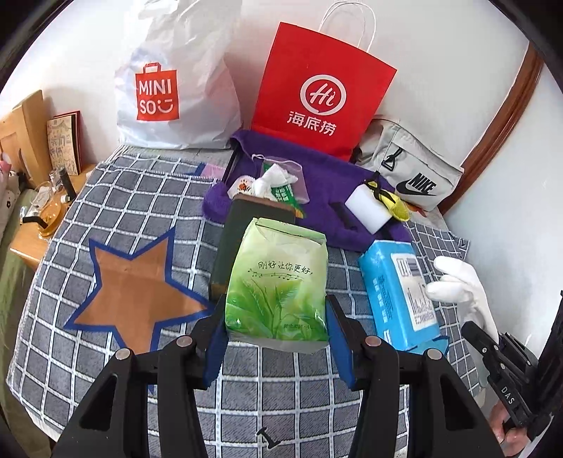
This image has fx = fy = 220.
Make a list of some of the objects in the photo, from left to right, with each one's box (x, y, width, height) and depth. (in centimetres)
- red paper bag: [135, 62, 44, 59], 23.5 cm
- purple cloth: [203, 130, 208, 122], 42.0 cm
- book: [209, 193, 86, 109], 24.1 cm
- green white plastic packet: [225, 218, 103, 135], 10.6 cm
- red paper bag: [251, 23, 145, 138], 31.3 cm
- white Nike bag: [356, 118, 108, 93], 42.5 cm
- blue tissue pack: [358, 240, 90, 114], 22.5 cm

